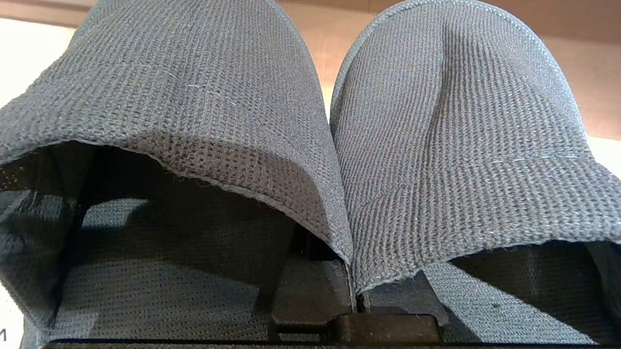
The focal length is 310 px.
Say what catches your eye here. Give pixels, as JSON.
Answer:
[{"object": "slippers", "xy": [310, 121]}]

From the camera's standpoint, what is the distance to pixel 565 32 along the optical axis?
73.4cm

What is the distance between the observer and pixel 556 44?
2.389ft

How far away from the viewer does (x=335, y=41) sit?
688 millimetres

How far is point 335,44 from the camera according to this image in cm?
68.7

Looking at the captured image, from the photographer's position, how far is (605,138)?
70.8 cm

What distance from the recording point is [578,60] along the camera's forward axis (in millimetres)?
725
